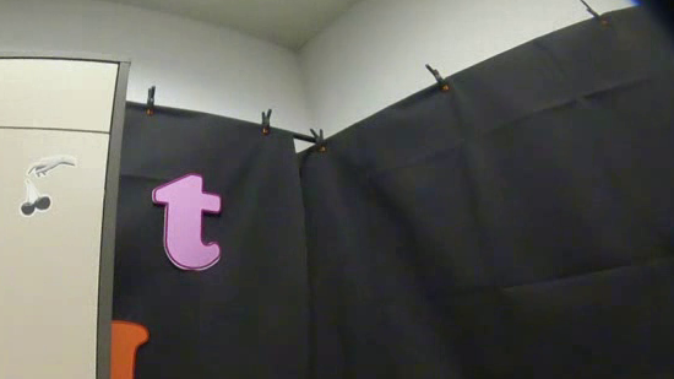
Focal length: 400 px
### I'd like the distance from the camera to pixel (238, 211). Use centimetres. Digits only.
109.6

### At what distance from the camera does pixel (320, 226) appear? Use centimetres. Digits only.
109.6

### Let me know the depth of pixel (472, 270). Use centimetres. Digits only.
77.8

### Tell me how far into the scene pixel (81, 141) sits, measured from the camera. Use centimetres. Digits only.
45.2

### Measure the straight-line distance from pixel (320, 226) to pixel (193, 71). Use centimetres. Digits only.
119.4

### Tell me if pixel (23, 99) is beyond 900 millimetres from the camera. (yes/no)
no

